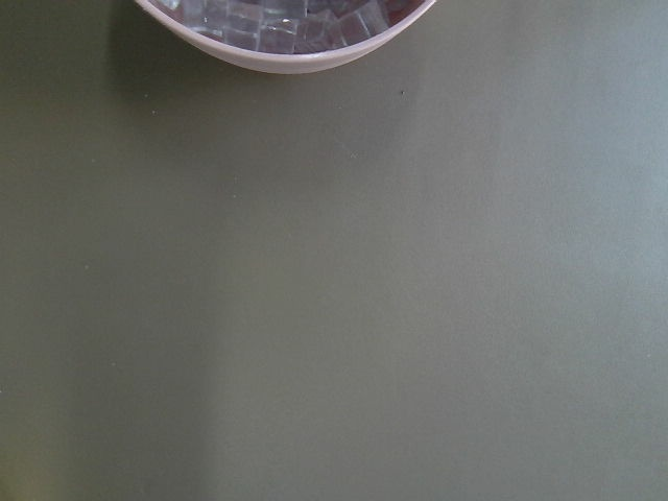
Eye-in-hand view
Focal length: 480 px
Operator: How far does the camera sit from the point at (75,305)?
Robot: 306mm
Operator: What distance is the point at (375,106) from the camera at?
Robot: 325mm
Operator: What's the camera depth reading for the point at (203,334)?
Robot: 314mm
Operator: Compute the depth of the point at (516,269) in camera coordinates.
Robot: 336mm
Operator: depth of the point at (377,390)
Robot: 326mm
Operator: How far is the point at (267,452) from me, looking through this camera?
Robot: 319mm
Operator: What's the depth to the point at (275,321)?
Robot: 319mm
